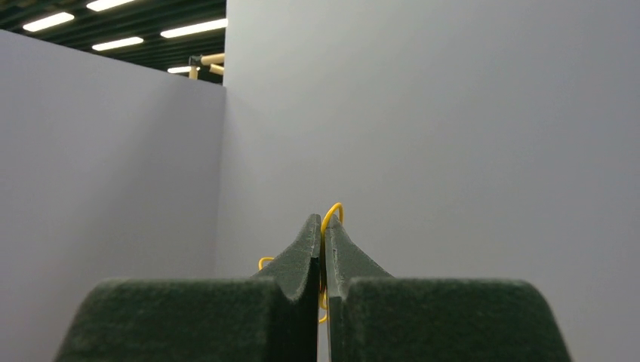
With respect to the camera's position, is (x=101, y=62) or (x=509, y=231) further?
(x=101, y=62)

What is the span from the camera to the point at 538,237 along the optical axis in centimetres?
49.1

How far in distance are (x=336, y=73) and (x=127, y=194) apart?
54.2cm

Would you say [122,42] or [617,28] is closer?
[617,28]

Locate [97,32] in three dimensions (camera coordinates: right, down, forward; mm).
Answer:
(-2726, -1843, 3862)

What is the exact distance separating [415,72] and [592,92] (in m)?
0.267

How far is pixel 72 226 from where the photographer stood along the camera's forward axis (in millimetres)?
655

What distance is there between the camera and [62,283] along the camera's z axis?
0.649 meters

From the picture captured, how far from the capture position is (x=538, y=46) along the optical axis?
49.1cm

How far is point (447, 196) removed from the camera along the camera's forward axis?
56.8cm

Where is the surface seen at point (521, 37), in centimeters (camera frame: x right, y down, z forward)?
(30.4, -23.2, 50.3)

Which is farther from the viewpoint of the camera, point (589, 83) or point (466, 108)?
point (466, 108)

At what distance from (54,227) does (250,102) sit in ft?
1.636

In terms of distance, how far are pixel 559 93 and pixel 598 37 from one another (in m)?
0.084

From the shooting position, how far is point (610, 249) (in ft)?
1.459

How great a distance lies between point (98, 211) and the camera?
0.693m

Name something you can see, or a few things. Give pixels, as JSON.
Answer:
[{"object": "yellow cable", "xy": [332, 210]}]

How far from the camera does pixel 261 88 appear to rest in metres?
0.831
